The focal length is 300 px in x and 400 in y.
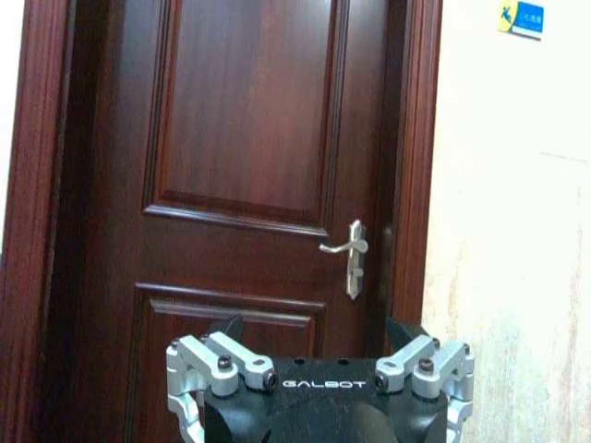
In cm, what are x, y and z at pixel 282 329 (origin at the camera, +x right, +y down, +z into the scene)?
(-4.0, 18.6, 72.5)

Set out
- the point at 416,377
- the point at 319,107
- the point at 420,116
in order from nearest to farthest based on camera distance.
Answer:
the point at 416,377 < the point at 420,116 < the point at 319,107

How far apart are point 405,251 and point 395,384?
0.553m

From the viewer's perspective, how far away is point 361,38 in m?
0.756

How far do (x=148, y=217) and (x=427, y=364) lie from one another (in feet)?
2.232

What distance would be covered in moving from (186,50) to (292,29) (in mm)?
253

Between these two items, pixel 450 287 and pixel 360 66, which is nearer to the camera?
pixel 450 287

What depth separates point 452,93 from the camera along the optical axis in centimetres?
68.7

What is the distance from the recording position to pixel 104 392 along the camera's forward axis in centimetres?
66.9

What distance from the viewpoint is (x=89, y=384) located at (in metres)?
0.663

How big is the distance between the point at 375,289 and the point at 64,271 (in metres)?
0.664

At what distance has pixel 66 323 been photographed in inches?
24.43

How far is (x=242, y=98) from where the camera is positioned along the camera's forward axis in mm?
715

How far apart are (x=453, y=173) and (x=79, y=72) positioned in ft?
2.637

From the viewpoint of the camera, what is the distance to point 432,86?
0.661 m

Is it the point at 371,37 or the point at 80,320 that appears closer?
the point at 80,320

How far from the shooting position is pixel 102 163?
663 mm

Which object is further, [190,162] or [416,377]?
[190,162]

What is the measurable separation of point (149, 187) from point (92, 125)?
0.488 feet

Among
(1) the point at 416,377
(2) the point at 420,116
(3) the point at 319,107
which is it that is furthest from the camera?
(3) the point at 319,107

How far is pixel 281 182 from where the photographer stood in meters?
0.728

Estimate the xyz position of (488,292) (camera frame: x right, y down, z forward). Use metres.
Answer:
(0.433, 0.112, 0.686)

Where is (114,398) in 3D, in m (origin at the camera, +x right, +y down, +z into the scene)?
(-0.413, 0.288, 0.672)
